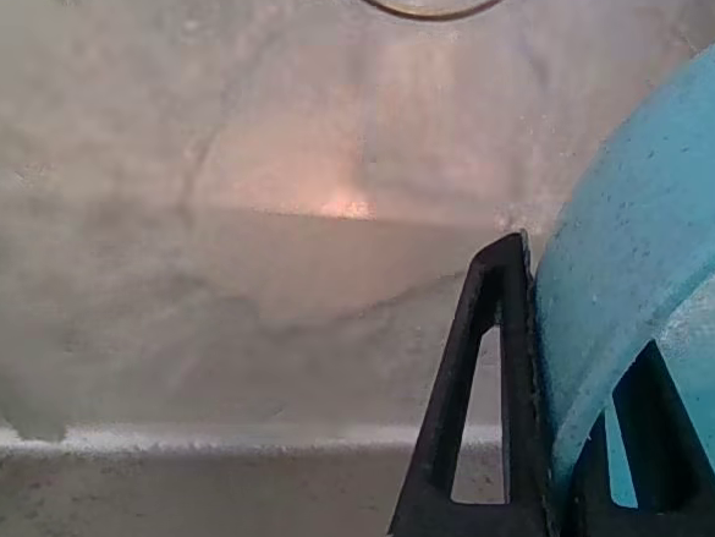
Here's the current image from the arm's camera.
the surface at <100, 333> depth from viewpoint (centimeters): 37.1
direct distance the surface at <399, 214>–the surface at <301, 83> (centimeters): 7.5
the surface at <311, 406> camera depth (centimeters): 39.8
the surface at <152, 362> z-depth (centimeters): 37.9
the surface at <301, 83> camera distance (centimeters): 35.2
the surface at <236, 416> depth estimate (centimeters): 39.1
